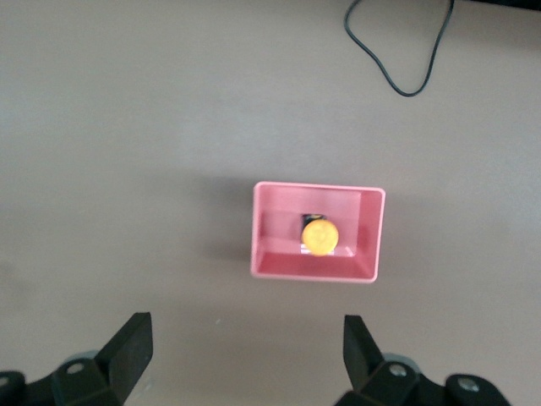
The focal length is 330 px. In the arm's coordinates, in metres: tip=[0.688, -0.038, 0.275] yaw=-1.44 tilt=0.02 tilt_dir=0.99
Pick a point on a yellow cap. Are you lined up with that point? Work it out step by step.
Yellow cap: at (319, 234)
Spot straight below the gripper: (266, 228)
Error right in the image: about 0.059 m
Error up in the image: about 0.007 m
Image right, in the arm's axes = (cos(yaw), sin(yaw)) = (cos(-1.44), sin(-1.44)) = (0.130, -0.991)
Image up, in the arm's axes = (-sin(yaw), cos(yaw)) = (0.991, 0.130)
Move = error right * image right + error up * image up = 0.059 * (0.130, -0.991) + 0.007 * (0.991, 0.130) = (0.015, -0.058) m
New position = tip + move = (0.688, -0.038) + (0.015, -0.058) = (0.703, -0.096) m
Length of the move = sqrt(0.015^2 + (-0.058)^2) = 0.060 m
Lined up (within 0.02 m)? 0.060 >= 0.02, so no
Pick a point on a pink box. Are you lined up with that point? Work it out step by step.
Pink box: at (352, 207)
Spot straight below the gripper: (266, 228)
Error right in the image: about 0.113 m
Error up in the image: about 0.026 m
Image right, in the arm's axes = (cos(yaw), sin(yaw)) = (cos(-1.44), sin(-1.44)) = (0.130, -0.991)
Image up, in the arm's axes = (-sin(yaw), cos(yaw)) = (0.991, 0.130)
Move = error right * image right + error up * image up = 0.113 * (0.130, -0.991) + 0.026 * (0.991, 0.130) = (0.040, -0.109) m
New position = tip + move = (0.688, -0.038) + (0.040, -0.109) = (0.728, -0.147) m
Length of the move = sqrt(0.040^2 + (-0.109)^2) = 0.116 m
Lined up (within 0.02 m)? 0.116 >= 0.02, so no
